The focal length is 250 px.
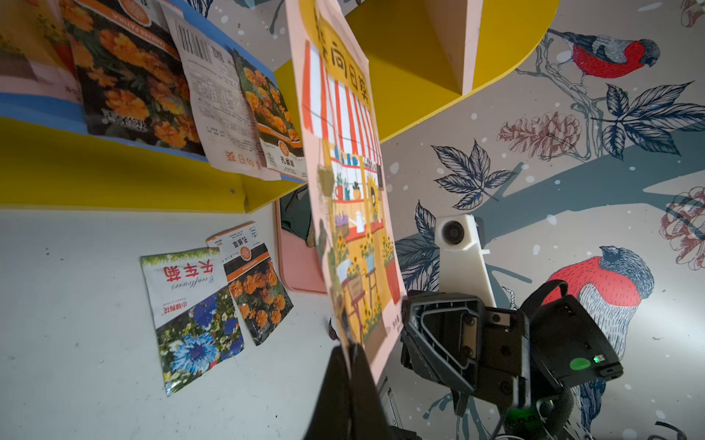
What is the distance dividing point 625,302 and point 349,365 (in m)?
0.769

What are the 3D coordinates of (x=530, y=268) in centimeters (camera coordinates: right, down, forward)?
(45.3, 12.4, 61.3)

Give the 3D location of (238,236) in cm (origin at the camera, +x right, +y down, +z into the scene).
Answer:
(-18.9, 3.5, 42.9)

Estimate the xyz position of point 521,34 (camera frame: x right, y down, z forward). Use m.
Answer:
(0.210, -0.204, 0.298)

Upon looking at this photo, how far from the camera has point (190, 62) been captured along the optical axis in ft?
0.841

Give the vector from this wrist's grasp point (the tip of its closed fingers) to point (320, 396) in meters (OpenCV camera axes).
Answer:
(-0.008, -0.002, -0.025)

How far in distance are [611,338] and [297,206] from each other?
2.505 feet

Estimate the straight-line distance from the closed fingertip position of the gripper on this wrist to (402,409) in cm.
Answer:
80.8

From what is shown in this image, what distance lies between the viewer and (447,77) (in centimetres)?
32.9

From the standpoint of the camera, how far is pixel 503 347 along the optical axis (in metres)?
0.190

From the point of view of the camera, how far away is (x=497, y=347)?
0.191 metres

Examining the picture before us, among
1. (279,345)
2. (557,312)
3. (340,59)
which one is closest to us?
(340,59)

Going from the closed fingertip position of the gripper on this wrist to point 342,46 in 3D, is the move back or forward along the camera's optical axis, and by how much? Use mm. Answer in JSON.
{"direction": "forward", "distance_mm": 18}

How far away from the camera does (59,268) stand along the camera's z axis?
0.231m

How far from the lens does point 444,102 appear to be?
1.081 feet

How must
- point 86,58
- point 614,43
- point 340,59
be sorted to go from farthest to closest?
point 614,43, point 86,58, point 340,59

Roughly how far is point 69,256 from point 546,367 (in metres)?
0.460

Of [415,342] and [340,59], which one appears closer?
[340,59]

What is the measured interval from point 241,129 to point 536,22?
372 millimetres

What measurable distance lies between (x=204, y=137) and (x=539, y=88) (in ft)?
2.524

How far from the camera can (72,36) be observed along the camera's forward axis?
166 mm

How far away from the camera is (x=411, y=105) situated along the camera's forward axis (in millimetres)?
347

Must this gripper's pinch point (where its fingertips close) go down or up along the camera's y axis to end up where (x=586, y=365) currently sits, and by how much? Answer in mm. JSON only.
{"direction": "down", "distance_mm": 70}

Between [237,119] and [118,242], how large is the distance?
18.7cm

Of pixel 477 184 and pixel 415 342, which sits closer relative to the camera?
pixel 415 342

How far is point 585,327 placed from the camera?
217 mm

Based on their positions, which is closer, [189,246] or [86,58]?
[86,58]
